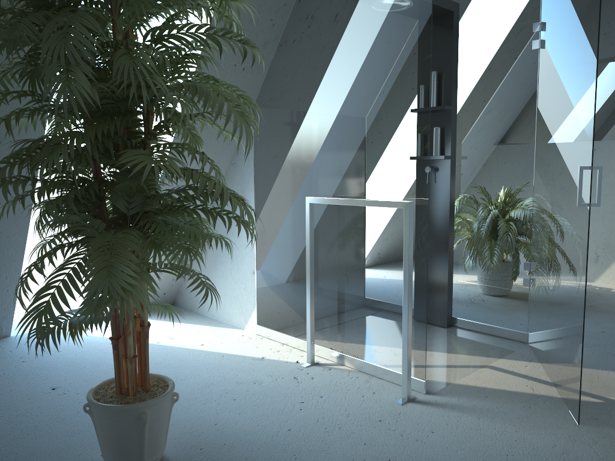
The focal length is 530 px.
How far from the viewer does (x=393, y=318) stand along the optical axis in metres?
2.46

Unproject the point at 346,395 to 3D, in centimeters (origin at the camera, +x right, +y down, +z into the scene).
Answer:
(17, 73, 236)

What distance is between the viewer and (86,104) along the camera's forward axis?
5.04ft

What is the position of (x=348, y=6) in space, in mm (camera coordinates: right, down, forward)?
(194, -1053, 2508)

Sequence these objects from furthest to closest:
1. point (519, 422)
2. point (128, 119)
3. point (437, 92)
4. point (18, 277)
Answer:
point (437, 92) > point (18, 277) > point (519, 422) > point (128, 119)

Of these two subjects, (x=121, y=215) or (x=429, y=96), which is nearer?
(x=121, y=215)

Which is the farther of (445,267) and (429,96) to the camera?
(445,267)

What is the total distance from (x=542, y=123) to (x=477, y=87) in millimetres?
527

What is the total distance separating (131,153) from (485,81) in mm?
2384

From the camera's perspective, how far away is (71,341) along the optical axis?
10.3 feet

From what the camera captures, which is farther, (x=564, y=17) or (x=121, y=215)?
(x=564, y=17)

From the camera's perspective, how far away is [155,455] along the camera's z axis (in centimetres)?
179

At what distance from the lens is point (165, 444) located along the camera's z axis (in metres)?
1.85

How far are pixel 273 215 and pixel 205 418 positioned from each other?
4.10ft

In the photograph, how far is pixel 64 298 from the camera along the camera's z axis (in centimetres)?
147

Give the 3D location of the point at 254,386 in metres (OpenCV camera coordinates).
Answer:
(-0.24, 0.72, 2.47)

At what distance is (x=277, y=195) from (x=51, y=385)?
1475mm

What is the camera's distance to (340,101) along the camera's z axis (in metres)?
2.59

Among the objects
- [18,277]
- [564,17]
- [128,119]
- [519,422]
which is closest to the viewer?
[128,119]

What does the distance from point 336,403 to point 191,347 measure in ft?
3.55

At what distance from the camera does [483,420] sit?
2.11 m

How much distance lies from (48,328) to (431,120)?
2578 millimetres

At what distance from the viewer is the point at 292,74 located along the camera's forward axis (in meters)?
2.83
